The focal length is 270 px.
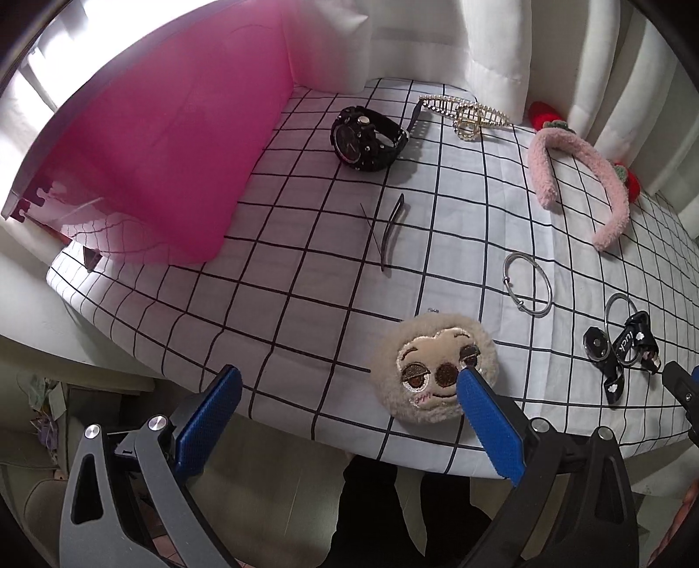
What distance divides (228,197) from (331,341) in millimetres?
156

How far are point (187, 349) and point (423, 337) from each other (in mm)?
179

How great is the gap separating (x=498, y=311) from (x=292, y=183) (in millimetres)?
210

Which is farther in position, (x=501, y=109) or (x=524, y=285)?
(x=501, y=109)

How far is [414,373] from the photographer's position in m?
0.134

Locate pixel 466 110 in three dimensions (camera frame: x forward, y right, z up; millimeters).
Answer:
(215, 123, 194)

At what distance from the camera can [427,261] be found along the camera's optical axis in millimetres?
194

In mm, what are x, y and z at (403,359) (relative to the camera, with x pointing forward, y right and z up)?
(137, 29, -35)

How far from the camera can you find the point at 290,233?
0.705 feet

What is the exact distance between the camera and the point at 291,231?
0.216 m

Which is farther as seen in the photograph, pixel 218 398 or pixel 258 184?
pixel 258 184

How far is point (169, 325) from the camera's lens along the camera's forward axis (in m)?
0.194

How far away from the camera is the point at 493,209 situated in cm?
20.3

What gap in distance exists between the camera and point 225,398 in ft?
0.296

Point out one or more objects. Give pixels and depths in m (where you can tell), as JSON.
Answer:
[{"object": "black watch", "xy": [366, 139], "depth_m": 0.192}, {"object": "silver bangle", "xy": [527, 289]}, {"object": "plush sloth-face charm", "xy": [435, 369], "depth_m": 0.132}, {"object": "ring", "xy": [625, 350]}, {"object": "pink bin", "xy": [165, 144], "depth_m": 0.115}]

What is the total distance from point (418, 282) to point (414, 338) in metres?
0.060

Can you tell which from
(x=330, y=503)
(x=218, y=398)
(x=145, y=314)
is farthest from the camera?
(x=330, y=503)

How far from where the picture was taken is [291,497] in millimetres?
698
